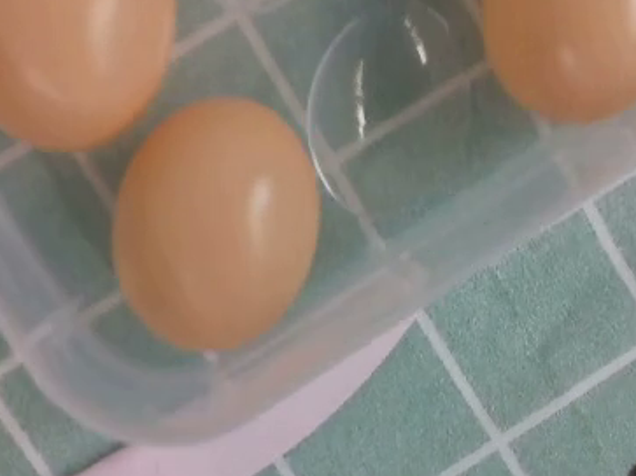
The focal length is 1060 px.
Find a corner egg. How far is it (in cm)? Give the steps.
Pixel: (214, 224)
Endpoints: (197, 349), (236, 98)
Span in the image = √((236 - 197)² + (349 - 98)²) = 254 px
Physical span ≈ 5.1 cm
Depth = focal length × physical span / span in the image = 1060 × 5.1 / 254 = 21.3 cm
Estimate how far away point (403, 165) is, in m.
0.247
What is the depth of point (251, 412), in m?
0.260
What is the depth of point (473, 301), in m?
0.263
